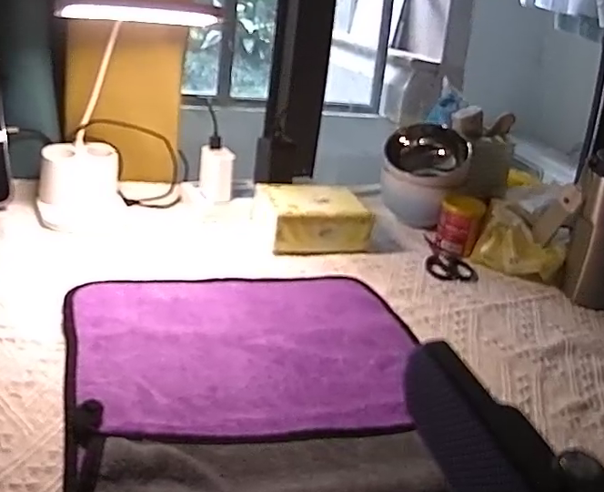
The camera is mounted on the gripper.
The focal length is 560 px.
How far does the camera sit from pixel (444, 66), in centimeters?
About 247.5 centimeters

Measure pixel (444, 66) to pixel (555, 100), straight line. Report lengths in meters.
About 0.576 meters

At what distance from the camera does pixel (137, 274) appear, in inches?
About 20.9 inches

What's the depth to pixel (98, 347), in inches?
About 16.1 inches

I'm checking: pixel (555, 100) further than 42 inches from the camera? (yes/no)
Yes

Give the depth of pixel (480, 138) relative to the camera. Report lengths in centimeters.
About 77.4 centimeters

